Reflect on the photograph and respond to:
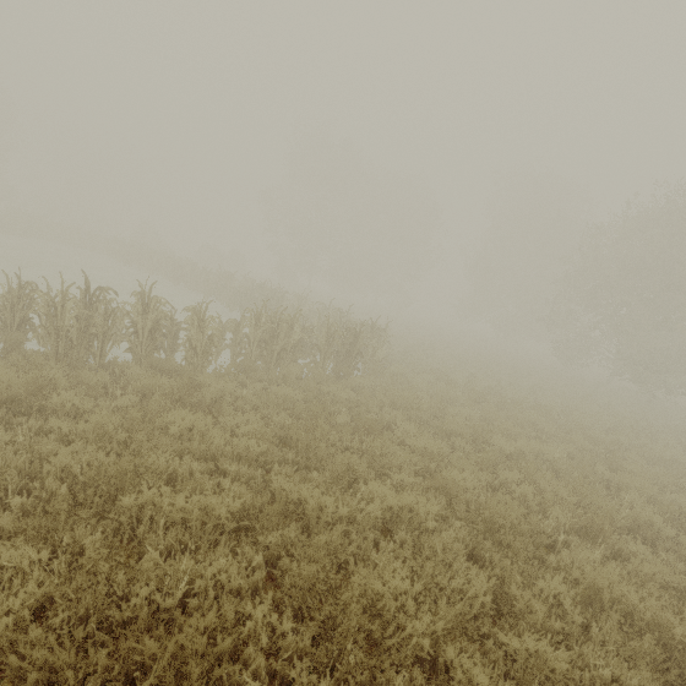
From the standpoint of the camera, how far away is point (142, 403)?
6.65m

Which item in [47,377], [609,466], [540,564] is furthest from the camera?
[609,466]

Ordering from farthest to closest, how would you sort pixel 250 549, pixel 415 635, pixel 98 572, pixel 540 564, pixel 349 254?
1. pixel 349 254
2. pixel 540 564
3. pixel 250 549
4. pixel 415 635
5. pixel 98 572

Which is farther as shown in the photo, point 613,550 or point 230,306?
point 230,306

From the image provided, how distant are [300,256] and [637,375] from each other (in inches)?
1174

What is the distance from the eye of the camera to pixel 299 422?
7.42m

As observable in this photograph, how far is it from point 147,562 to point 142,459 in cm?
188

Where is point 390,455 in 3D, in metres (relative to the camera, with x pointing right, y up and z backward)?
(0.80, -1.91, -6.58)

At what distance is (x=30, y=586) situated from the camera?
2620 millimetres

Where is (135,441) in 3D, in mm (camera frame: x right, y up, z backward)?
(-2704, -1293, -5047)

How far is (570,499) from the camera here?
6450 mm

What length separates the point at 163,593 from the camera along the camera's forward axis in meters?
3.10

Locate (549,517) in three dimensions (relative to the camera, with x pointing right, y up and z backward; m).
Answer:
(3.24, -2.75, -6.04)

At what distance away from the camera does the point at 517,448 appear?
8.52 metres

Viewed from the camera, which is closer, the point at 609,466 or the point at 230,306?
the point at 609,466

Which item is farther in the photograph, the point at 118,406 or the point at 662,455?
the point at 662,455

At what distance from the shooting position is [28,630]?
2.45m

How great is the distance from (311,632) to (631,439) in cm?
1332
